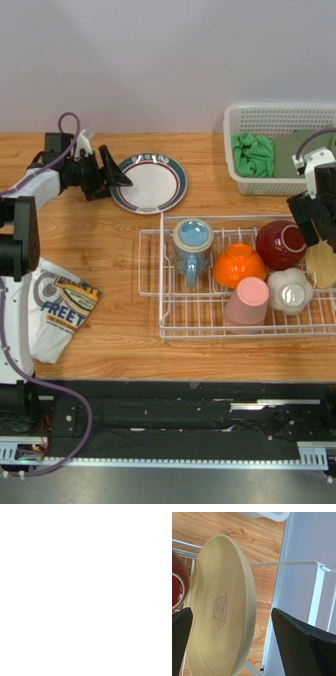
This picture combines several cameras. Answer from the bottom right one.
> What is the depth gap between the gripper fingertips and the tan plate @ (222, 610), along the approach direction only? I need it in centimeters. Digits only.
2.8
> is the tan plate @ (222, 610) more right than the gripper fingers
No
